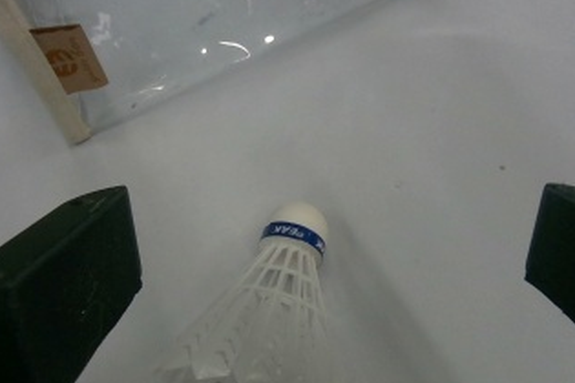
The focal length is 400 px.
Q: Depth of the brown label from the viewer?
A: 6.2 inches
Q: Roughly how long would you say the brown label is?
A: 1.2 inches
